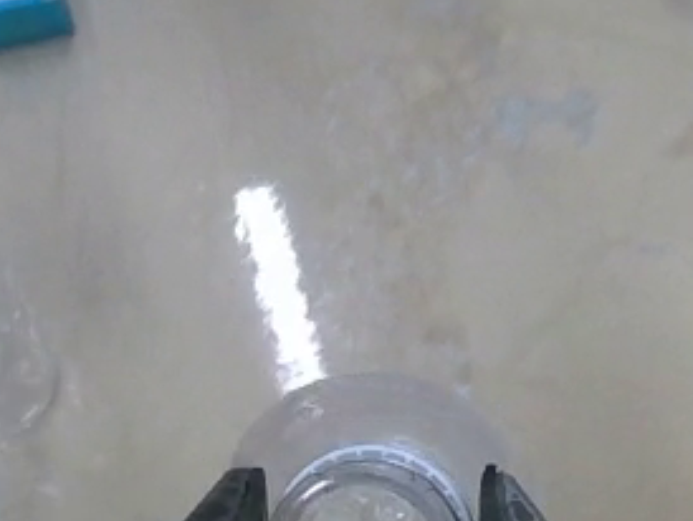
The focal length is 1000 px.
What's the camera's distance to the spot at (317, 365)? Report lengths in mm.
approximately 478 mm
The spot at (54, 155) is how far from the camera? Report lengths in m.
approximately 0.507 m
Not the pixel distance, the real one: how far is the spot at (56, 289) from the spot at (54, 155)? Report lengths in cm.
approximately 7.0 cm
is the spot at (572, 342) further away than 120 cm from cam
no
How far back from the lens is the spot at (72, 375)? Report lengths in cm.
approximately 46.7 cm
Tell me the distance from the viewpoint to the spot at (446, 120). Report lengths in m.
approximately 0.532 m
